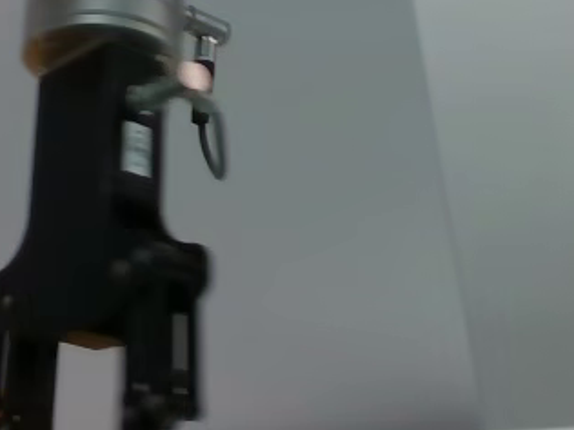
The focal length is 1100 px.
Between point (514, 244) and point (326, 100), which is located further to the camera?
point (514, 244)

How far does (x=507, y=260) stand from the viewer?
247.1 centimetres

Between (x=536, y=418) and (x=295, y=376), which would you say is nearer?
(x=295, y=376)

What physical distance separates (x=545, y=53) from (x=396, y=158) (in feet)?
5.62

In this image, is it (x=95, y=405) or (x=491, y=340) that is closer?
(x=95, y=405)

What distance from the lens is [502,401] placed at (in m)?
2.52

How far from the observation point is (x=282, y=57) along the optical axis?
0.80m

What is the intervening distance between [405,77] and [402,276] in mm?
142

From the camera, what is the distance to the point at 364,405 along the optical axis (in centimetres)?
80.8

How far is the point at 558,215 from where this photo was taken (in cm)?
244.8

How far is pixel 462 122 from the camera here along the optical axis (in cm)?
244.7

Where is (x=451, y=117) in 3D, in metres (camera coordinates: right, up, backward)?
(0.354, 0.214, -2.444)

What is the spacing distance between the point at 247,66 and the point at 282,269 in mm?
151

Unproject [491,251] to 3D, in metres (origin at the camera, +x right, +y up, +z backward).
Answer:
(0.438, -0.076, -2.472)

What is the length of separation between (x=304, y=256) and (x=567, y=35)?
1747 millimetres

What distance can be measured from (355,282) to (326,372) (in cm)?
6.9

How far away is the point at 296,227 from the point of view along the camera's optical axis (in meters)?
0.81

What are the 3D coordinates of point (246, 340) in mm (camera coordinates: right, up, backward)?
(-30, -92, -822)

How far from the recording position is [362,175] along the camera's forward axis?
0.80 meters

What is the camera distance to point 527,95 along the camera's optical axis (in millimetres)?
2429
